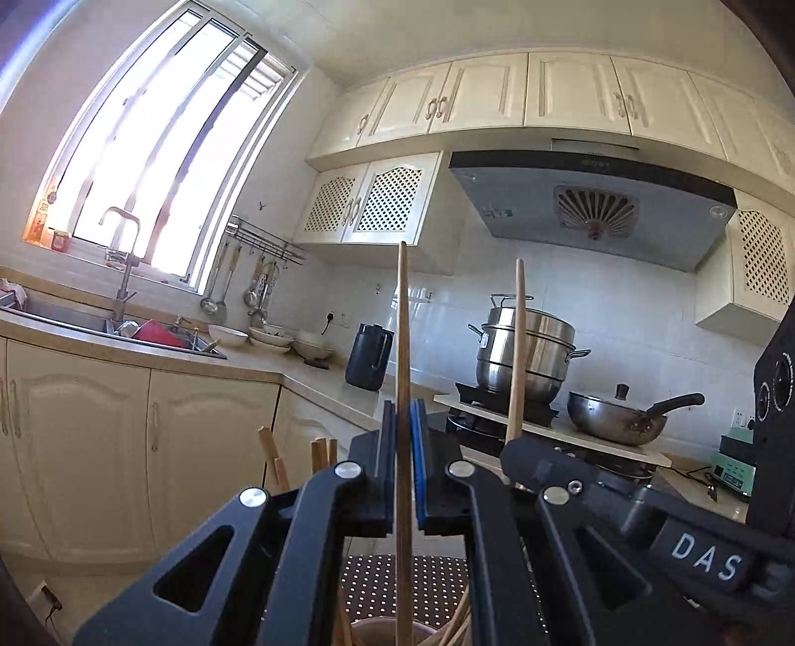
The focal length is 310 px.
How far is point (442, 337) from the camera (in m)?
1.322
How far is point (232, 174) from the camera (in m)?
1.164
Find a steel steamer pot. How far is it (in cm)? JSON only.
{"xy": [550, 337], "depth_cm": 74.9}
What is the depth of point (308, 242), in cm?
141.0
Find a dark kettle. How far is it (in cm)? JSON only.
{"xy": [365, 368], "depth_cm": 108.5}
